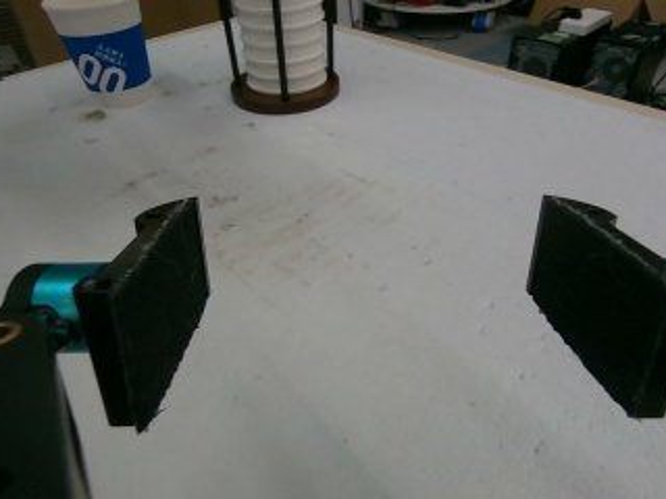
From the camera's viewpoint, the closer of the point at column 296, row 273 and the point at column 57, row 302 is the point at column 57, row 302.
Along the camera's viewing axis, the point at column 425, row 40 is 107.7 inches out.
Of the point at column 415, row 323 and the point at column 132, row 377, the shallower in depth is the point at column 132, row 377.
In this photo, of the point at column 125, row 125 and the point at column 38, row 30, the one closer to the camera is the point at column 125, row 125.
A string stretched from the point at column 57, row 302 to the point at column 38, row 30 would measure 62.4 inches.
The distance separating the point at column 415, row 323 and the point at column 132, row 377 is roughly 6.6 inches.
